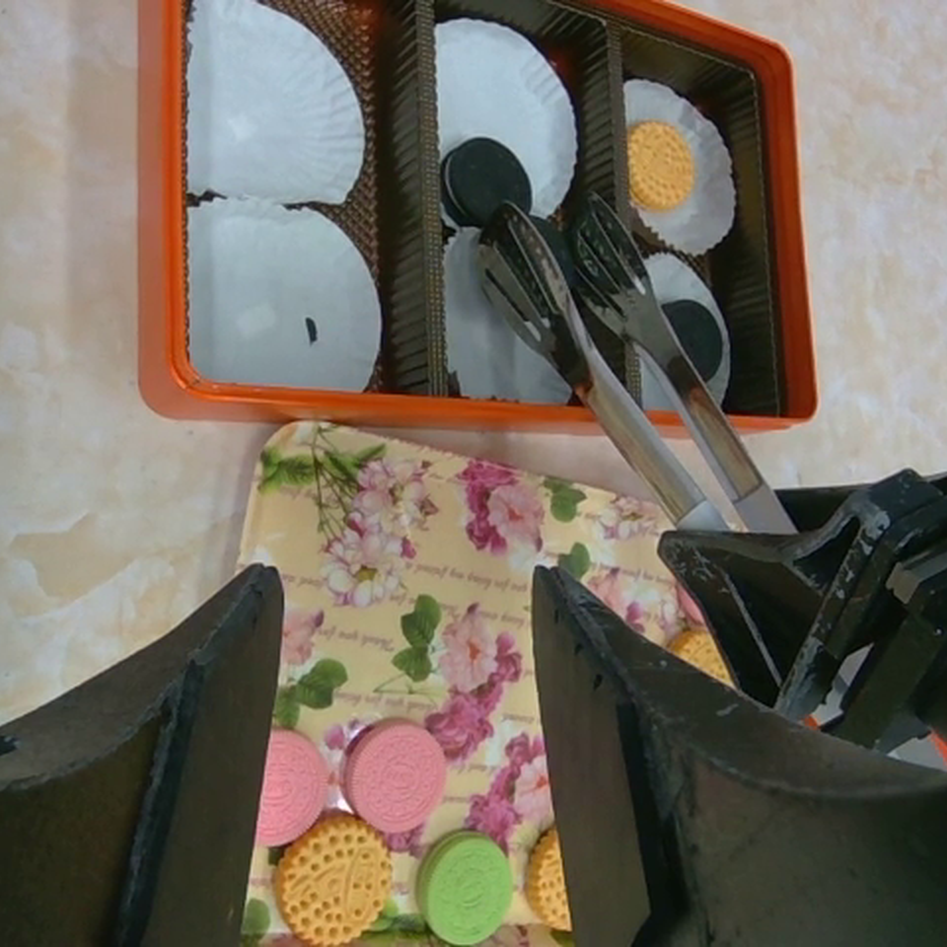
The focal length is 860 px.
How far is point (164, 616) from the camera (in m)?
0.328
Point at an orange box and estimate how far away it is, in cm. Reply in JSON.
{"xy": [665, 44], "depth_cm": 42.9}
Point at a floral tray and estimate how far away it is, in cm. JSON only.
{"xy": [405, 531], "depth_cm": 37.5}
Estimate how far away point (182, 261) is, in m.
0.289
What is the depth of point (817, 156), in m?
0.539
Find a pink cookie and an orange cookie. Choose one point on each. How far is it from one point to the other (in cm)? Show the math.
Pink cookie: pixel (393, 770), depth ~ 35.4 cm
Orange cookie: pixel (659, 152), depth ~ 45.3 cm
Difference in the image plane ~ 32.7 cm
Depth difference = 45.3 - 35.4 = 9.9 cm
Straight-line distance = sqrt(difference in the image plane**2 + depth difference**2) = sqrt(32.7**2 + 9.9**2) = 34.2 cm
